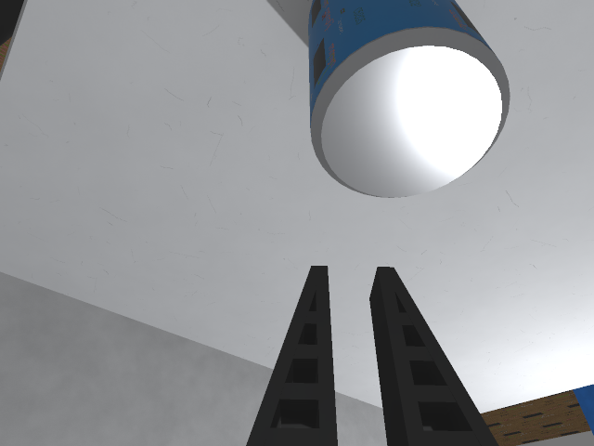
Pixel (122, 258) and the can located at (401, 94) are 336 millimeters apart.
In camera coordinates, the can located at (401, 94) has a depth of 137 millimeters.
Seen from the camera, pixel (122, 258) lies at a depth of 388 millimeters.
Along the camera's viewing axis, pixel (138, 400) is 523 millimeters out.
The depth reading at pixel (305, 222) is 347 millimeters.
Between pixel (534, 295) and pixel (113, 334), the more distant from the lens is pixel (113, 334).
